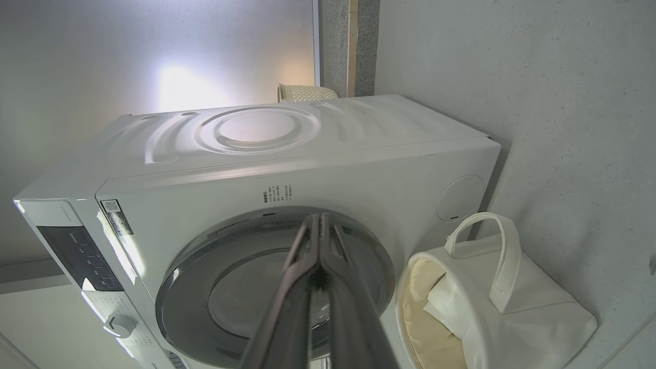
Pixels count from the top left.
### Compare the depth of the spot at pixel x=556, y=270 and the woven container. Which is farther?
the woven container

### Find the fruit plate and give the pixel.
not in this picture

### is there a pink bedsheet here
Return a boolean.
false

### Which of these is closer to the viewer: the spot at pixel x=173, y=294 or the spot at pixel x=404, y=258?
the spot at pixel x=173, y=294

